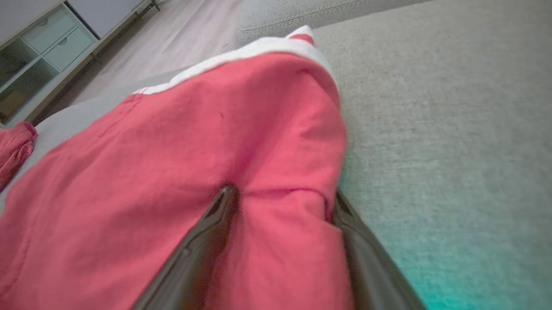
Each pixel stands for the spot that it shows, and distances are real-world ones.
The distance of pixel x=73, y=81 from pixel x=406, y=34 is about 267.4 centimeters.
The camera is separated from pixel x=434, y=18 by 15.0 centimeters.
The distance from the camera to pixel x=73, y=81 is 184.7 centimeters.
Pixel x=406, y=34 lies at roughly 14.8 centimeters from the camera.
Pixel x=390, y=172 and pixel x=434, y=18 sit about 14.5 centimeters from each other.
Along the camera's viewing axis, pixel x=448, y=186 is 8.1 centimeters out.
Along the camera's viewing axis, pixel x=353, y=62 is 14.6 centimeters out.
Along the camera's viewing axis, pixel x=390, y=172 is 9.1 centimeters out.
